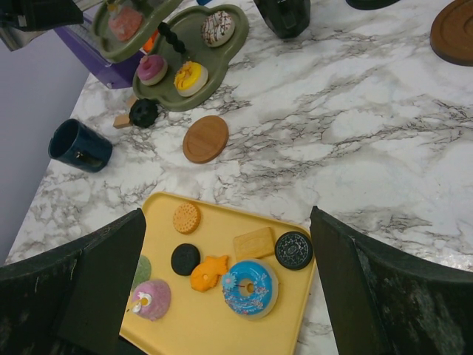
If you kept only the pixel columns with index above width / 2, would the pink sprinkled sweet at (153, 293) still be visible? No.
If a tool must reach the blue doughnut from the side not facing the pink sprinkled sweet, is that left or right, from the camera's view? Right.
